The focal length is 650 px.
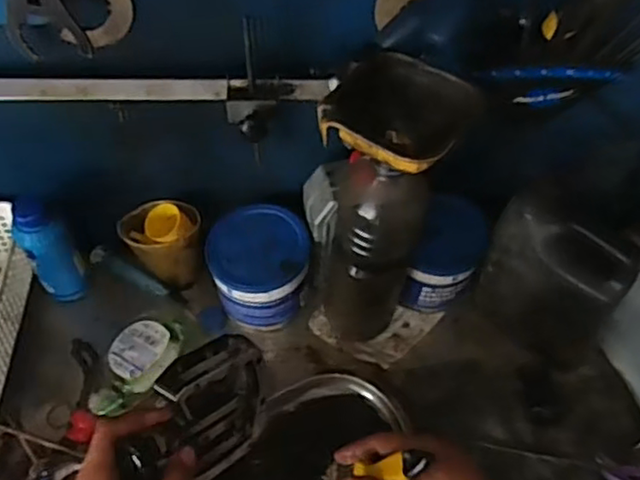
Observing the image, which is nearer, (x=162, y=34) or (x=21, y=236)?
(x=162, y=34)

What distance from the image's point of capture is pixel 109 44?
0.54 meters

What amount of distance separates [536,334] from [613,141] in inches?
8.65

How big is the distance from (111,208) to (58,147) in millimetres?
85

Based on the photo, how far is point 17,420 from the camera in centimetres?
65.2

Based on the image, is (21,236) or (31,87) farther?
(21,236)

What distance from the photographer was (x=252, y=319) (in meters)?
0.68

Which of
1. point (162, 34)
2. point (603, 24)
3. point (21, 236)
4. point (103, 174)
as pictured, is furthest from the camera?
point (103, 174)

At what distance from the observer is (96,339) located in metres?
0.70

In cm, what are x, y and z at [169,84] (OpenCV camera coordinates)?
(-12.7, -13.2, 55.7)

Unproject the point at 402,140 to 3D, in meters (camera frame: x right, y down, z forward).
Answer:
(0.064, -0.077, 0.499)

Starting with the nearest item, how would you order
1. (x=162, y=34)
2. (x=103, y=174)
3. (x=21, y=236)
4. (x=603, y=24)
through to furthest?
(x=603, y=24) < (x=162, y=34) < (x=21, y=236) < (x=103, y=174)

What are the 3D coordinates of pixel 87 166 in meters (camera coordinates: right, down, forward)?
(-0.241, -0.076, 0.680)

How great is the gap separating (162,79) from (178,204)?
162 millimetres

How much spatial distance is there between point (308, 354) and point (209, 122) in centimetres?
26.5

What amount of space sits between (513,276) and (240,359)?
28.5 cm

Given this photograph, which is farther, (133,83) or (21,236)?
(21,236)

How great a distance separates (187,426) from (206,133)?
12.83 inches

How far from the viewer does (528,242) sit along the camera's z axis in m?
0.59

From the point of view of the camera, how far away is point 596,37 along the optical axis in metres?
0.49

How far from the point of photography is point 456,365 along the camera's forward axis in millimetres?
679

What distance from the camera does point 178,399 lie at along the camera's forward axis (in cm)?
45.6

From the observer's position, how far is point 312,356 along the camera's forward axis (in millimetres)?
691
